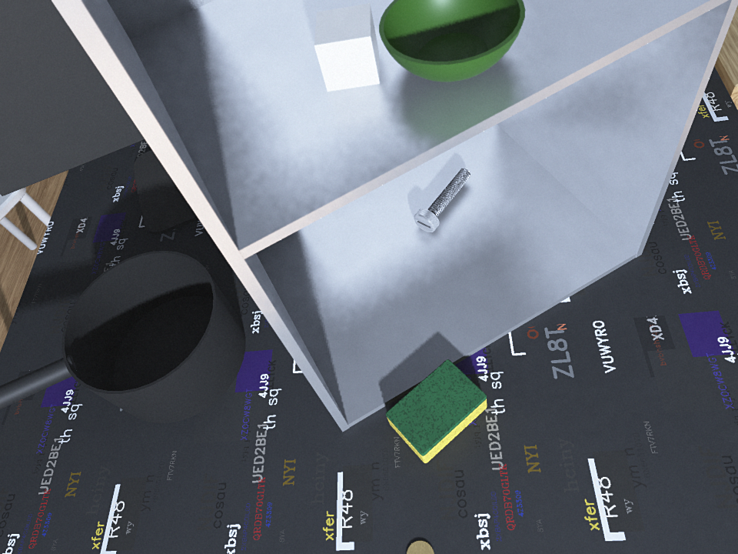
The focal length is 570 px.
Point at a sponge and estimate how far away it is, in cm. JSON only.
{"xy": [437, 410], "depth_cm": 55.7}
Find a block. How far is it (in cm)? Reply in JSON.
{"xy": [347, 47], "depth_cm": 36.7}
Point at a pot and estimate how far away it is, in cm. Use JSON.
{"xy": [147, 340], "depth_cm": 69.5}
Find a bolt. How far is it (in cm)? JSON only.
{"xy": [440, 202], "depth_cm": 69.7}
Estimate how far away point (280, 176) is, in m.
0.359
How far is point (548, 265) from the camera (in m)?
0.648
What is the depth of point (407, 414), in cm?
56.0
